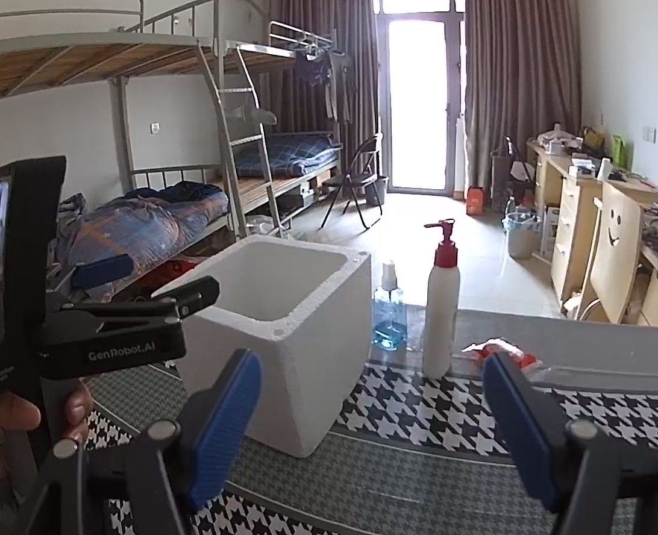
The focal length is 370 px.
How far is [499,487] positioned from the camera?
0.282 meters

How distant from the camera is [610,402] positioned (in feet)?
1.108

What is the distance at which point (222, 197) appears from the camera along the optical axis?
2.057m

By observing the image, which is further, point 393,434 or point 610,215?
point 610,215

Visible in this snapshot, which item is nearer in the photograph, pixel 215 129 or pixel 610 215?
pixel 610 215

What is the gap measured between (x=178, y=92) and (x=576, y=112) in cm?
374.2

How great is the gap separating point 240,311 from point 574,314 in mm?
1675

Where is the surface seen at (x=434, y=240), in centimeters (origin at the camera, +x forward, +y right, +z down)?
(281.0, 82.1, -21.4)

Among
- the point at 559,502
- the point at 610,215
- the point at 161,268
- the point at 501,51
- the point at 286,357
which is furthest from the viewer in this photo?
the point at 501,51

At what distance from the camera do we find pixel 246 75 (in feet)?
6.597

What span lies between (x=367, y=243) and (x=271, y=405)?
8.371 ft

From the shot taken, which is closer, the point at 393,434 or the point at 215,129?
the point at 393,434

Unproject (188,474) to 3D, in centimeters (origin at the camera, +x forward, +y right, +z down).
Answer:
(7.3, -3.5, 4.9)

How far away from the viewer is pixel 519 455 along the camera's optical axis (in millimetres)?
83

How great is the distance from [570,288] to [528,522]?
71.56 inches

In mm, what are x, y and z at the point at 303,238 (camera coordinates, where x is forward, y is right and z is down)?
(2979, -203, -234)

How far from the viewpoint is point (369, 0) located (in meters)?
3.116

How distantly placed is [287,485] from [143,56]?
2.229 metres

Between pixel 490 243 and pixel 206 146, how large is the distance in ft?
8.770

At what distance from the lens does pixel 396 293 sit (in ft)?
1.572

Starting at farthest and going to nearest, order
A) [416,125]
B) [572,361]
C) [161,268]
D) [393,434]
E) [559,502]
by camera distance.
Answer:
[416,125], [161,268], [572,361], [393,434], [559,502]

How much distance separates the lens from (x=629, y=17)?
1364mm

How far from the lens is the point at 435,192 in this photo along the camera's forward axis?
3.922 metres
